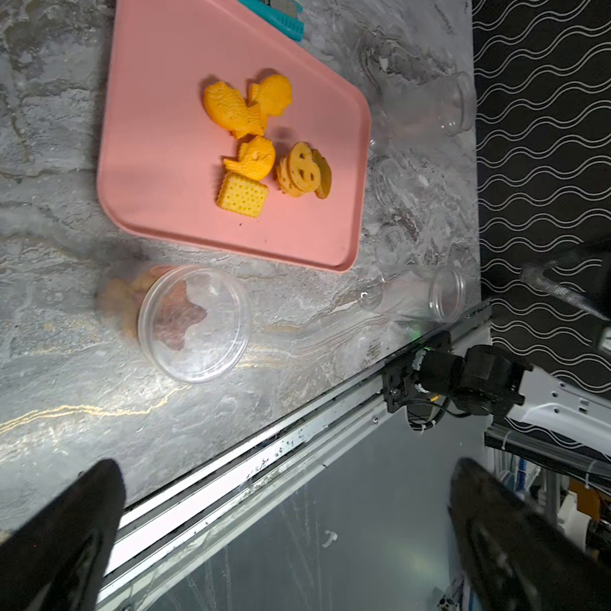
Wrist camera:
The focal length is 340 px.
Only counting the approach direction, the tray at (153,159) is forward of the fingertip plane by 24.2cm.
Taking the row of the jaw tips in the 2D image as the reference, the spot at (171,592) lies below it.
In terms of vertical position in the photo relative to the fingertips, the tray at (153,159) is further up.
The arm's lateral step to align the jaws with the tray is 11.5cm left.
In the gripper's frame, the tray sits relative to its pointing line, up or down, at 4.9cm up.
